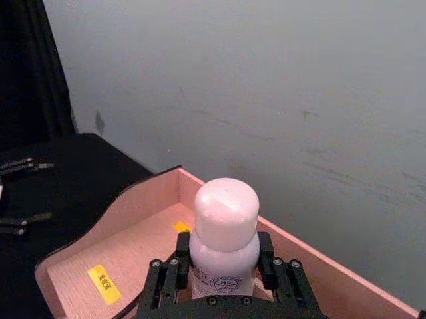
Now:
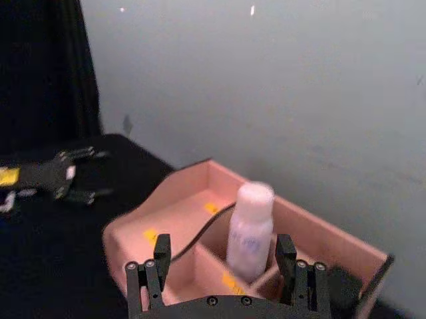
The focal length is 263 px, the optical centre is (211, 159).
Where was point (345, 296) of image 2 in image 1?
out of view
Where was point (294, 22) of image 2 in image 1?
out of view
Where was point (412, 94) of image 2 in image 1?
out of view
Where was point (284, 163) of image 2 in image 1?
[273, 167]
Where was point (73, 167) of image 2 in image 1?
[1, 187]
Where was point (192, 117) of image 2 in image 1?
[164, 113]
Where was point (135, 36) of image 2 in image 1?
[97, 20]
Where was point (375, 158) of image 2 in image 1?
[392, 162]
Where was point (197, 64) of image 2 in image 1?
[165, 48]
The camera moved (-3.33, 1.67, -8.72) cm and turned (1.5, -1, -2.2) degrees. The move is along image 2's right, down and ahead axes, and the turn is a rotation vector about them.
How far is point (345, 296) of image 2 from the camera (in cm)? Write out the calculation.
In image 1: out of view, so can't triangulate
Estimated depth ≈ 20.2 cm
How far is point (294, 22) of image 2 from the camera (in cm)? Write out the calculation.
In image 1: out of view, so can't triangulate
Estimated depth ≈ 35.5 cm
